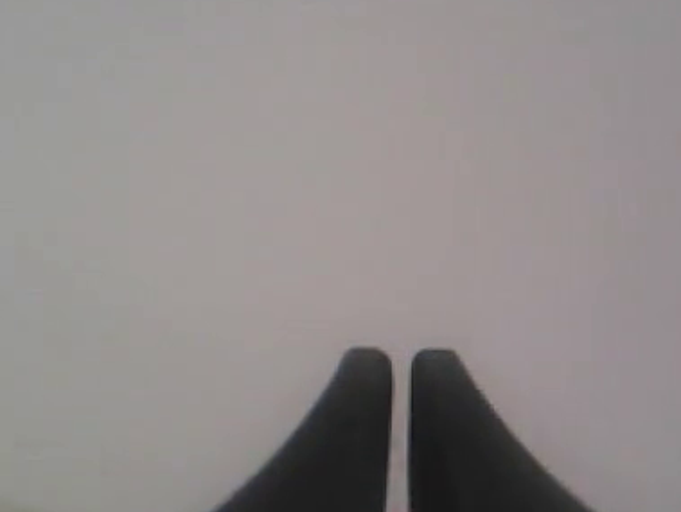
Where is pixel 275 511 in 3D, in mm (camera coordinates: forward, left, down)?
(76, 5, 21)

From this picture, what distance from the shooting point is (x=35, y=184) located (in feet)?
2.111

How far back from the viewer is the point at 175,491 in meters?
0.699

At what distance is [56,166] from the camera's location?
0.635 meters

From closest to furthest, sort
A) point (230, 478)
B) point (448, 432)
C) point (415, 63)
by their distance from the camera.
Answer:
1. point (448, 432)
2. point (415, 63)
3. point (230, 478)

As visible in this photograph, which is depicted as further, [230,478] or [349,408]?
[230,478]

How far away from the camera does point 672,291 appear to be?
55.1 cm

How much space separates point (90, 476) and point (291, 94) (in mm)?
340

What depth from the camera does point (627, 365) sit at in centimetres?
56.7

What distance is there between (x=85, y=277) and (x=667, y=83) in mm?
426

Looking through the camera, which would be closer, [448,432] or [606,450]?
[448,432]

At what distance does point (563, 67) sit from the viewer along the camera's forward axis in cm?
53.4

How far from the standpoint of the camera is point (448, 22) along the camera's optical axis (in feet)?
1.793

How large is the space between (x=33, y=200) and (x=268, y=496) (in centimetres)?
61.0

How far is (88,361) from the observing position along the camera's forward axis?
688 millimetres

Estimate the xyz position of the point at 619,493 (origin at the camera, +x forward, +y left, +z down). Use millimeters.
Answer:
(591, -187, 159)

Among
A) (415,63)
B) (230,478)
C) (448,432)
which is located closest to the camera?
(448,432)

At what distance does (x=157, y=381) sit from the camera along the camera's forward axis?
2.231ft

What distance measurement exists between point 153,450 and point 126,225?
0.177 m

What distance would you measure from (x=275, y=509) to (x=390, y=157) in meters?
0.508

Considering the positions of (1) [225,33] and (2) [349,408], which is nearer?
(2) [349,408]

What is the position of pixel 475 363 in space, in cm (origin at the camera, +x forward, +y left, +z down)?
(58.9, -9.0, 7.2)

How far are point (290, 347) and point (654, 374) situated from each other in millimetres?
250
